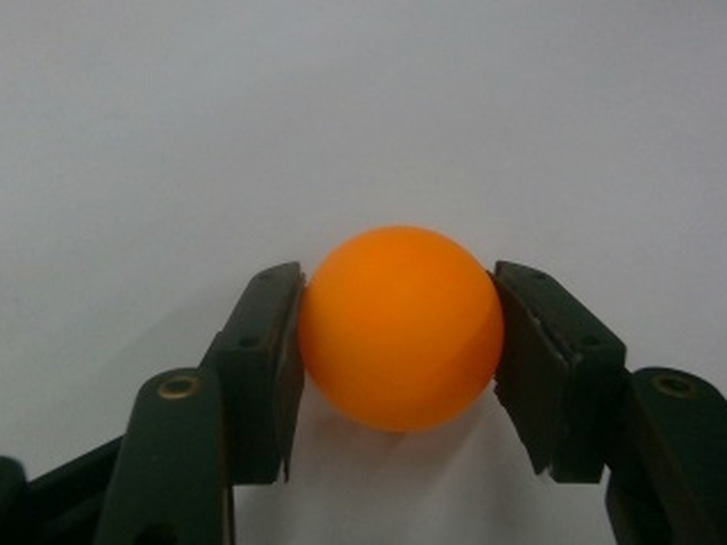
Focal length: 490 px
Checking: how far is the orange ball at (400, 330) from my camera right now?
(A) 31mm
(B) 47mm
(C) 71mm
C
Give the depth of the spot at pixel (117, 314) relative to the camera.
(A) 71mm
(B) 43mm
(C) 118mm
C
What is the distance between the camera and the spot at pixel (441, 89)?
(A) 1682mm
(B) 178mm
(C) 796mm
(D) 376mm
B
